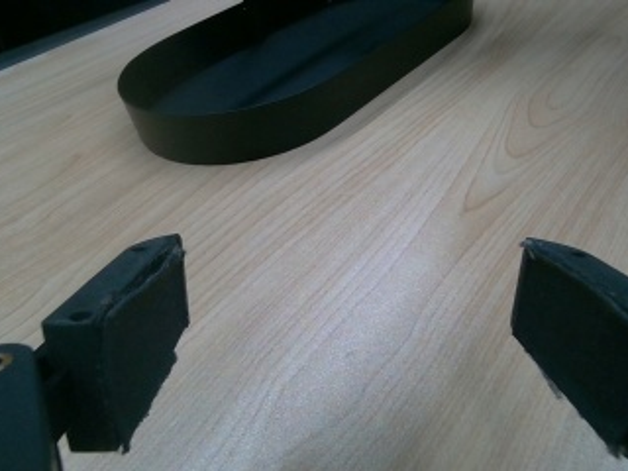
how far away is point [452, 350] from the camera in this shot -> 13.8 cm.
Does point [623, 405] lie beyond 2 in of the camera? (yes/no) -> Yes.
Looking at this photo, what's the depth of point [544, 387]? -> 12.6 cm.
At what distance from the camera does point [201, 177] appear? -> 22.9 cm.
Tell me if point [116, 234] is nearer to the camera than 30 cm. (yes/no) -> Yes.
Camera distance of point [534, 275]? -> 8.6 cm.
